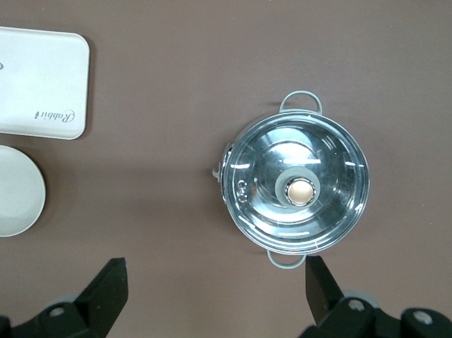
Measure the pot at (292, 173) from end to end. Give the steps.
True size ≈ 24.5 cm
Edges: (247, 126), (342, 237)
Size in pixels = sqrt((342 - 247)^2 + (237 - 126)^2) = 146 px
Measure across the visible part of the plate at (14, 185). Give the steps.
True size ≈ 18.5 cm
Edges: (15, 149), (15, 234)
Size in pixels = 234 - 149 = 85 px
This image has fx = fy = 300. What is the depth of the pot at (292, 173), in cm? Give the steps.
Distance = focal length * true size / size in pixels = 300 * 24.5 / 146 = 50.3 cm
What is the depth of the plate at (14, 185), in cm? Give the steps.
Distance = focal length * true size / size in pixels = 300 * 18.5 / 85 = 65.3 cm
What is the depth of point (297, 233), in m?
0.538
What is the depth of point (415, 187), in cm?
62.4
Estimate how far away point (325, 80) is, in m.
0.614
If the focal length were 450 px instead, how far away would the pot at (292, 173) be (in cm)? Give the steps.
Distance = focal length * true size / size in pixels = 450 * 24.5 / 146 = 75.5 cm
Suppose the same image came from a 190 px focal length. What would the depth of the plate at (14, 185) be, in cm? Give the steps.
Distance = focal length * true size / size in pixels = 190 * 18.5 / 85 = 41.4 cm
